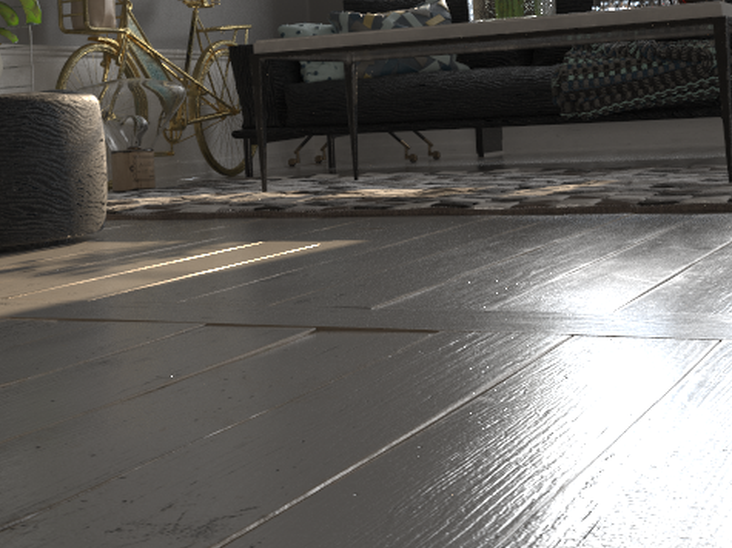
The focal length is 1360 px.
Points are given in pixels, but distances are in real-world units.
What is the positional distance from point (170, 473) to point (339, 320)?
27.9 inches

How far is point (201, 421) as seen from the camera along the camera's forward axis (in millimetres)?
1214

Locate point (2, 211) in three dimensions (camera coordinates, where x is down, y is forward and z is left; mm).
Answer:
(-127, 2839, 766)

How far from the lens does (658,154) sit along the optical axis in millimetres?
6247

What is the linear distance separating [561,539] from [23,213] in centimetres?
220

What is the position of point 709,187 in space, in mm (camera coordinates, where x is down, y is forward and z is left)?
(-226, 3556, -871)

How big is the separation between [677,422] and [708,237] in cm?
145

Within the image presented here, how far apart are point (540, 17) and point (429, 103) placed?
4.92 ft

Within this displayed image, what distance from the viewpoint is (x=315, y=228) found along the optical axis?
3.15 m

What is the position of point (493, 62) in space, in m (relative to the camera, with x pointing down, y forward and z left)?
(-0.91, 5.85, -0.55)

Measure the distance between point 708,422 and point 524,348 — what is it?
37 centimetres

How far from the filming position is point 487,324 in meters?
1.66

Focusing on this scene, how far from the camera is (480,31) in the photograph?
3955 mm

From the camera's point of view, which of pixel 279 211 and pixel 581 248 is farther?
pixel 279 211

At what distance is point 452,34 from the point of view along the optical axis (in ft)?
13.1

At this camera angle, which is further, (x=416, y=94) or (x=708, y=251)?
(x=416, y=94)

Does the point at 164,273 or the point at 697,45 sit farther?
the point at 697,45

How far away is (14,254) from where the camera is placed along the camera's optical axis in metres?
2.86

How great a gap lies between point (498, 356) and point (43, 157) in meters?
1.69

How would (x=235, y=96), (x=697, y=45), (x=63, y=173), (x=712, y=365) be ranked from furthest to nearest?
(x=235, y=96)
(x=697, y=45)
(x=63, y=173)
(x=712, y=365)

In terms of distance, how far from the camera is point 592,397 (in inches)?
49.0

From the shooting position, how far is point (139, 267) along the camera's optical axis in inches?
97.9

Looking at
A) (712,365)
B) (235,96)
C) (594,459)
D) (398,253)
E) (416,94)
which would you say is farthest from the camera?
(235,96)
